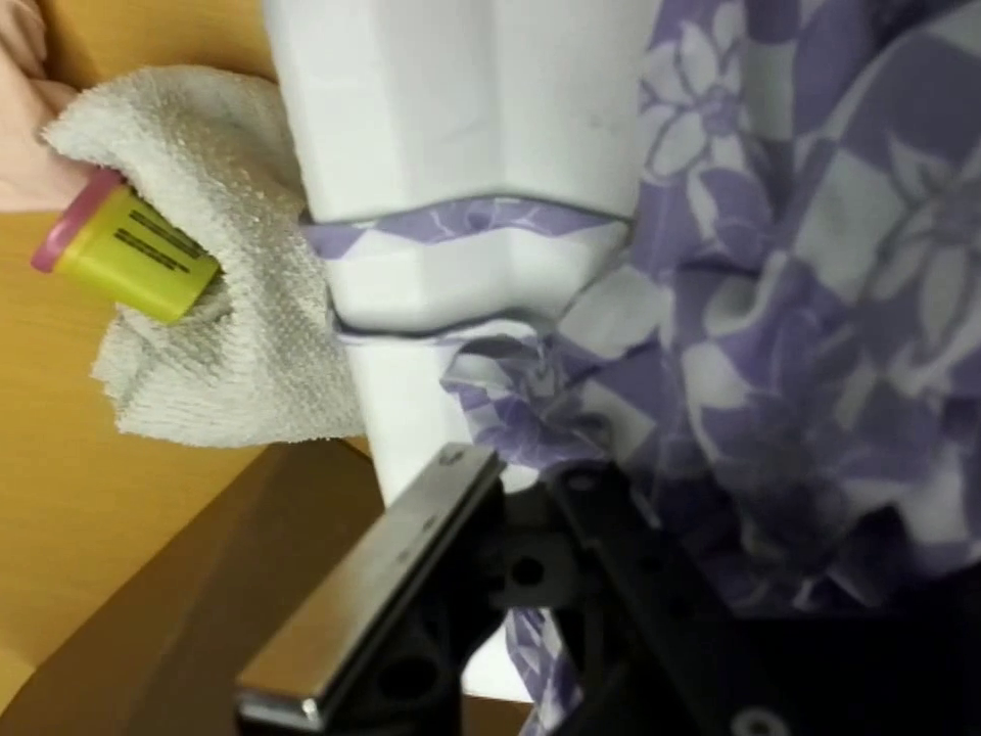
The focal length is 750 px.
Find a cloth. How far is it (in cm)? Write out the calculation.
Location: (230, 379)
Edge pixels: (148, 68), (238, 445)
Apparent size = √((238 − 148)² + (445 − 68)²) = 388 px
Physical size ≈ 15.3 cm
Depth = focal length × physical size / apparent size = 750 × 15.3 / 388 = 29.6 cm
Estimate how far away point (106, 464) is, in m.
0.47
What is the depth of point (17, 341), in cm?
41.1
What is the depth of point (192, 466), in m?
0.46
